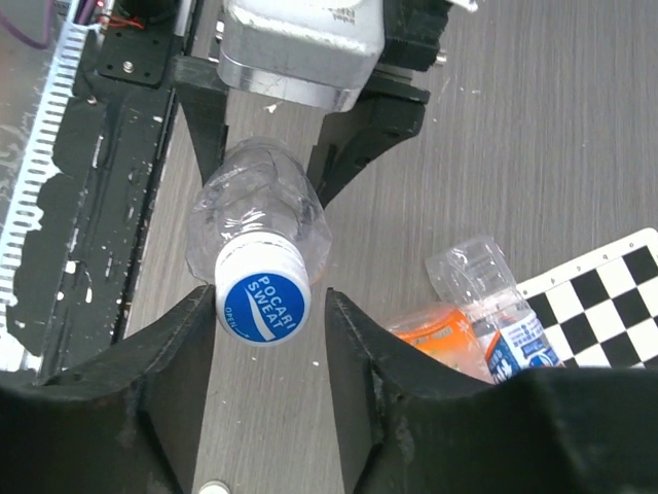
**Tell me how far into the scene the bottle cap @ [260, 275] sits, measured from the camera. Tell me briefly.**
It's roughly 5 in from the lens.

